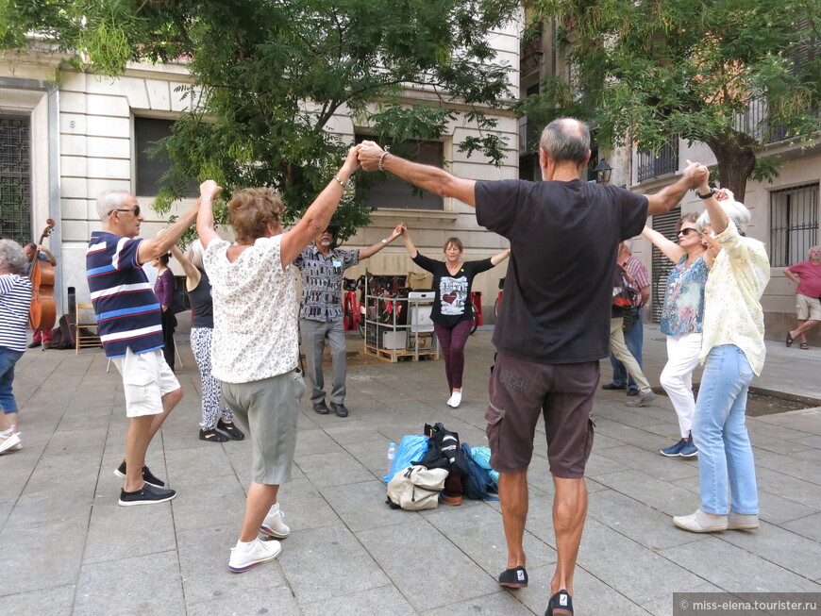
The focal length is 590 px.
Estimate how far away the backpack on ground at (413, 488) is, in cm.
377.0
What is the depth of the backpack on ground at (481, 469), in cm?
394.1
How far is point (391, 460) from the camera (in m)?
4.365
